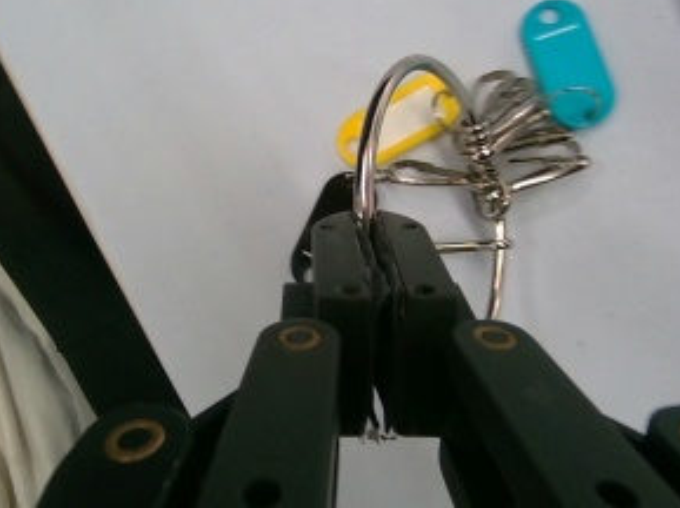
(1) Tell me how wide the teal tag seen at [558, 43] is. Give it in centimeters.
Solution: 2.2 cm
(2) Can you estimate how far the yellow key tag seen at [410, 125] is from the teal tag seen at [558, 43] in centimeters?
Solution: 5.8 cm
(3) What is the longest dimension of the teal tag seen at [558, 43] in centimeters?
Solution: 4.8 cm
